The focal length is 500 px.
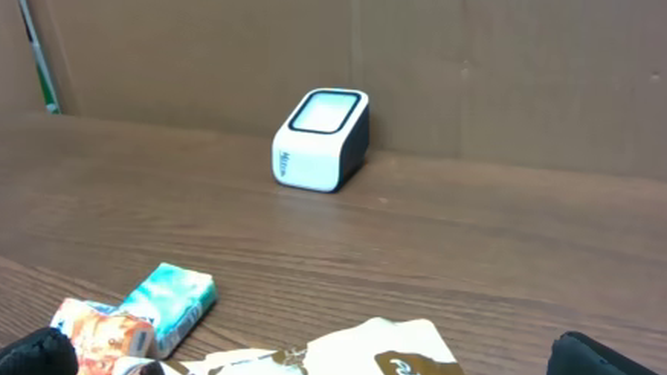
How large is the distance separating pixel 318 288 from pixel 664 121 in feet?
1.33

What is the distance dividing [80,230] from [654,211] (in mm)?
593

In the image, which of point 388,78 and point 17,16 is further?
point 17,16

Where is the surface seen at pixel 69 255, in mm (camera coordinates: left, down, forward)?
(266, 68, 489)

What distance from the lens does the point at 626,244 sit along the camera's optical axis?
447mm

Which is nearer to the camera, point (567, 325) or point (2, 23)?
point (567, 325)

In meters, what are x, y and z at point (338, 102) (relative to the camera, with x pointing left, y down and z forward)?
(-0.005, -0.104, 0.607)

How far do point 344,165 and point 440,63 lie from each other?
17.4 centimetres

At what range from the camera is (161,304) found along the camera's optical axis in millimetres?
366

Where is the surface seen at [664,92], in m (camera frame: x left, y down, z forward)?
(-0.340, -0.098, 0.515)

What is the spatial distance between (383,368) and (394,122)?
413 millimetres

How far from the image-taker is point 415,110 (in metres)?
0.64

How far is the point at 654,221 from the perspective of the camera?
0.48 meters

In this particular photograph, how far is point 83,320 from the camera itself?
1.074 feet

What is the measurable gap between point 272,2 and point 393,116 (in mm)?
227

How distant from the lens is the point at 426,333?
360 millimetres

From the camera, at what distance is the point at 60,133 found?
0.85m

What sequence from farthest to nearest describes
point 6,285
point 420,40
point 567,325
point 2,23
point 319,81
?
point 2,23 → point 319,81 → point 420,40 → point 6,285 → point 567,325

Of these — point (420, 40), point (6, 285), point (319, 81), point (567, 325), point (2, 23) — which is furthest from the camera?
point (2, 23)

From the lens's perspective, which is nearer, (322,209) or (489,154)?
(322,209)

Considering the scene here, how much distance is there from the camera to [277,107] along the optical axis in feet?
2.42

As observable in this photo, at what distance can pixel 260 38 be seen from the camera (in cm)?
69.9

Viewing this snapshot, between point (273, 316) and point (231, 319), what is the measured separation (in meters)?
0.03
